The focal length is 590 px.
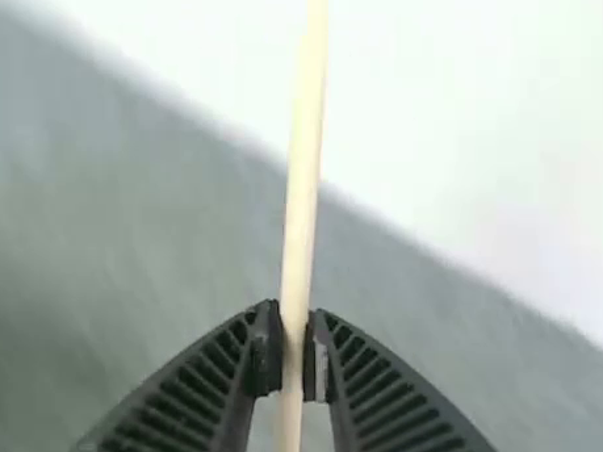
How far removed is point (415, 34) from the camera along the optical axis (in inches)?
17.80

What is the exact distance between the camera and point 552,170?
1.524 feet

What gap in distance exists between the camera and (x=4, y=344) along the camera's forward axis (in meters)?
0.376

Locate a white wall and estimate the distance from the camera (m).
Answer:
[540, 67], 0.440 m

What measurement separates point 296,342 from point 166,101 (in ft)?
1.489

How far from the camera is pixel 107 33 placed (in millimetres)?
542

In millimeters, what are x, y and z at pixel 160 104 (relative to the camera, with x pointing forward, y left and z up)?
(545, 126, 110)

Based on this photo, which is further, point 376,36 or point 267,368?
point 376,36

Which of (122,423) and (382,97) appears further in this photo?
(382,97)

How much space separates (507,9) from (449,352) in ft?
0.891

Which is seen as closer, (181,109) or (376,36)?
(376,36)

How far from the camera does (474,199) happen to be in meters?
0.500

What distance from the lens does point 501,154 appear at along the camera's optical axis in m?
0.472

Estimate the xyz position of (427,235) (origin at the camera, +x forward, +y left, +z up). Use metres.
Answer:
(0.538, -0.116, -0.009)

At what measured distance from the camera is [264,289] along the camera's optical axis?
0.460 meters

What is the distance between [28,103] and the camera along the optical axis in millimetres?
493

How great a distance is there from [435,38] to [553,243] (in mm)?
199

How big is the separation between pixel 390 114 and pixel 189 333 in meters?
0.236

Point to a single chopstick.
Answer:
(301, 146)
